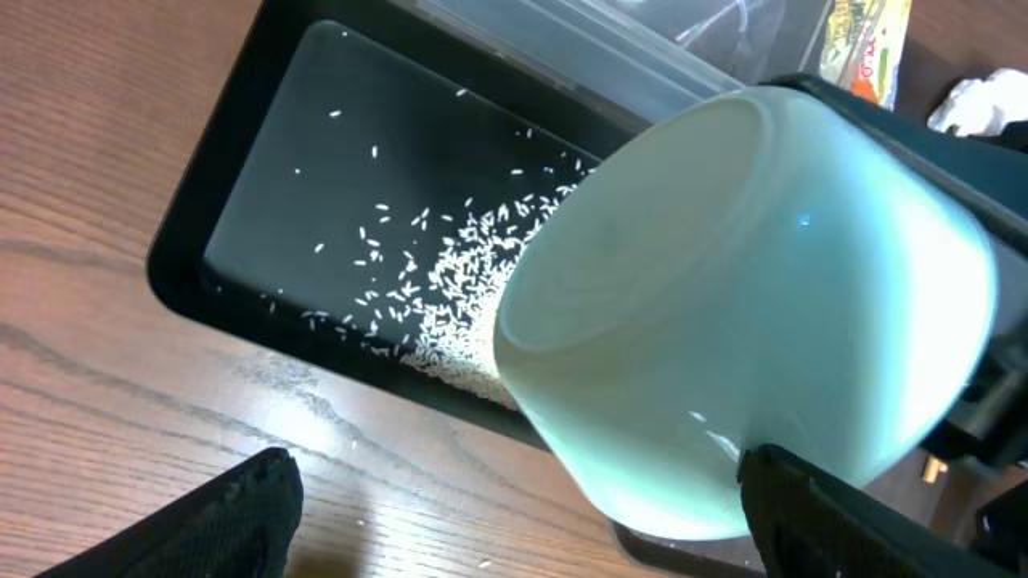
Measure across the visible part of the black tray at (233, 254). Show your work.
Physical size ≈ 20.5 cm
Edges: (338, 372), (461, 40)
Size in the image = √((461 − 338)² + (372 − 40)²) = 354 px
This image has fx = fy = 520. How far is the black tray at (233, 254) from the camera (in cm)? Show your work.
Depth = focal length × physical size ÷ size in the image = 520 × 20.5 ÷ 354 = 30.1 cm
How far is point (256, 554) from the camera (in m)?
0.086
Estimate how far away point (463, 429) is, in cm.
32.9
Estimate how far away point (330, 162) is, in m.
0.301
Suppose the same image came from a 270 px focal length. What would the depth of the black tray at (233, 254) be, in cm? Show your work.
Depth = focal length × physical size ÷ size in the image = 270 × 20.5 ÷ 354 = 15.6 cm
